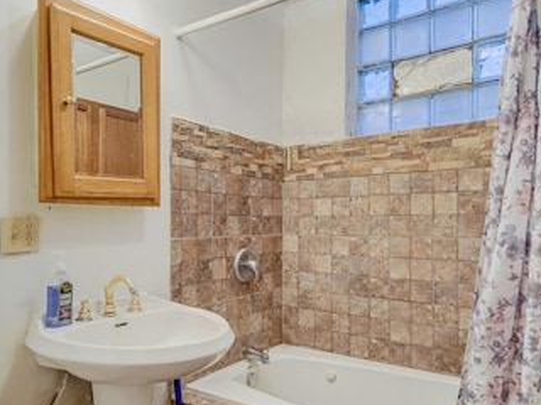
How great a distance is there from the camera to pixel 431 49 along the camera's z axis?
7.64ft

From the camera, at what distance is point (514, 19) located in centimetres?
133

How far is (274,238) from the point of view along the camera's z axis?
2387 millimetres

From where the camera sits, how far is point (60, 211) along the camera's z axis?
1.35m

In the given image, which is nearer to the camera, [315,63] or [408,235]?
[408,235]

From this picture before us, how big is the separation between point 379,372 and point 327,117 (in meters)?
1.35

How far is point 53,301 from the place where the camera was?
1254 mm

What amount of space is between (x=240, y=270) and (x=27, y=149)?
44.8 inches

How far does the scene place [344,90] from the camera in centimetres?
240

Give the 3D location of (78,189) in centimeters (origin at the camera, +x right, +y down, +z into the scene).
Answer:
(-61, -4, 131)

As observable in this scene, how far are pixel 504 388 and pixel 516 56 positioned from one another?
96cm

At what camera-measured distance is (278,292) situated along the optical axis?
2.41 m

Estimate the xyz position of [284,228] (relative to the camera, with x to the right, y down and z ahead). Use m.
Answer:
(0.07, 0.16, 2.46)

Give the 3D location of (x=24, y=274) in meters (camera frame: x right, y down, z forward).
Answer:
(-0.75, 0.22, 1.25)

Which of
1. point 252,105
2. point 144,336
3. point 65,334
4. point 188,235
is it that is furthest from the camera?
point 252,105

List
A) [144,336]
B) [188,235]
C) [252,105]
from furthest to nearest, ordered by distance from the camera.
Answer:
[252,105] > [188,235] > [144,336]

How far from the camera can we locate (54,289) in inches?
49.7

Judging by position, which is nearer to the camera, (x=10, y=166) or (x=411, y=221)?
(x=10, y=166)

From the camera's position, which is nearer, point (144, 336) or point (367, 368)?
point (144, 336)

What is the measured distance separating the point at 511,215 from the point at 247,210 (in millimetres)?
1218

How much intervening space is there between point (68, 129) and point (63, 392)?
0.84 m

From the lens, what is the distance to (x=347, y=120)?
241 cm

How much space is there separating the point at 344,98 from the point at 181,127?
987mm
